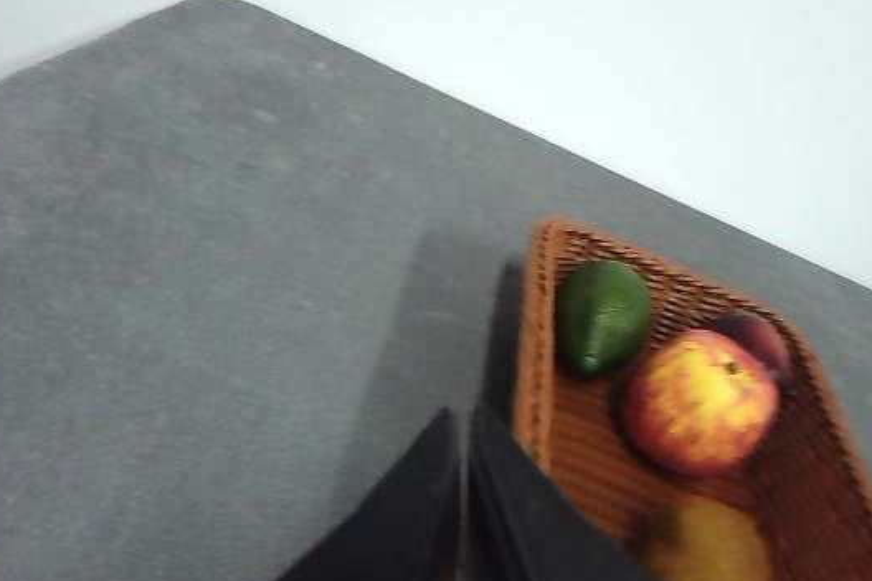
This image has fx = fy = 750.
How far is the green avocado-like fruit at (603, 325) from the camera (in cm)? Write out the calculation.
Actual size ≈ 6.7 cm
Edge pixels: (603, 259), (603, 372)
Size in pixels = 372 − 259 = 113 px
Depth = focal length × actual size / size in pixels = 750 × 6.7 / 113 = 44.5 cm
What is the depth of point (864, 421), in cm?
56.6
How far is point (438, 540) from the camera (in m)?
0.095
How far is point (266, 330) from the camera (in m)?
0.377
